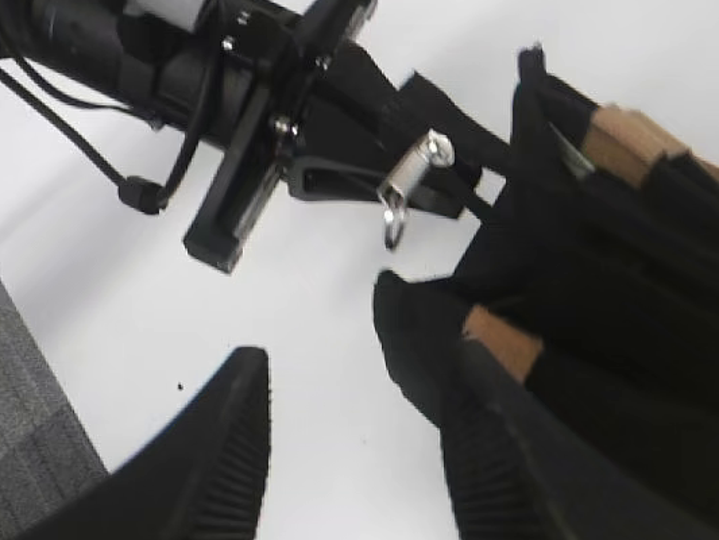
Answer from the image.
Is the spot at column 405, row 339 nearer the camera than the spot at column 122, row 513 is?
No
I want to know how far the spot at column 38, row 231 is from the camera.
~49.8 cm
Are the camera and the spot at column 617, row 262 separated by more than 10 cm?
Yes
